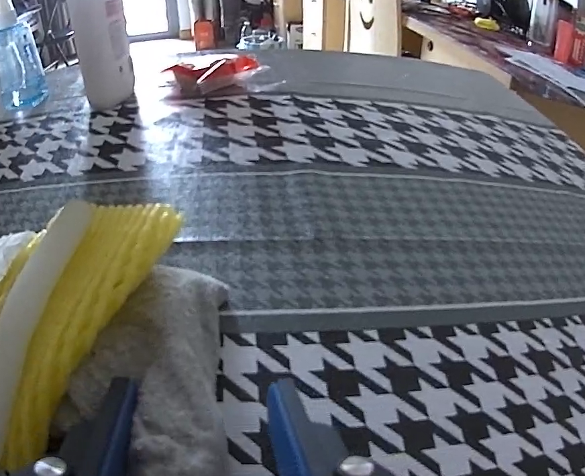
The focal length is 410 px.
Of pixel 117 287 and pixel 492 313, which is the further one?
pixel 492 313

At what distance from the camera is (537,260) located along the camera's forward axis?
8.11 inches

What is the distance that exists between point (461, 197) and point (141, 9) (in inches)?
151.59

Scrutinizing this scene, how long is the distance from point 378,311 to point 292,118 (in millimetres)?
184

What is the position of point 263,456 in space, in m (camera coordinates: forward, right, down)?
(0.117, -0.007, 0.068)

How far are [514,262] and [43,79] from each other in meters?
0.43

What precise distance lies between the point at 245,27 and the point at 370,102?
268.0 cm

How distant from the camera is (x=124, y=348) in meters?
0.12

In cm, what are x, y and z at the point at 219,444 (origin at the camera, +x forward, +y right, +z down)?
(10.0, -1.8, 5.5)

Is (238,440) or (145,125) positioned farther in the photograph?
(145,125)

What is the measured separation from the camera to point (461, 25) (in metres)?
0.85

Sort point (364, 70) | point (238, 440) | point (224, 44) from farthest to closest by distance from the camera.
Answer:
point (224, 44)
point (364, 70)
point (238, 440)

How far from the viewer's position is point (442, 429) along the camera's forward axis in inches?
5.05

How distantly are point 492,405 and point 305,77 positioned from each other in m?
0.33

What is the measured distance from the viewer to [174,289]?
0.13 meters

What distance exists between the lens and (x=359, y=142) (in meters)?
0.28

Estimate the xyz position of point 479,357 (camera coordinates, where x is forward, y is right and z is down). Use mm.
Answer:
(153, 80, 46)

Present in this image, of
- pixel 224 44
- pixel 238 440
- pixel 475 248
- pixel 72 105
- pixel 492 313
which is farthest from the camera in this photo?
pixel 224 44

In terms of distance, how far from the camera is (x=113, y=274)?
0.12 m

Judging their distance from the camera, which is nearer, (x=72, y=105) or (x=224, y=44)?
(x=72, y=105)

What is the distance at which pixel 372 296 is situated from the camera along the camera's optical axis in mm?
173

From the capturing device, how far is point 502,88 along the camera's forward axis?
1.531ft

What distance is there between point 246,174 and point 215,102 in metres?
0.12
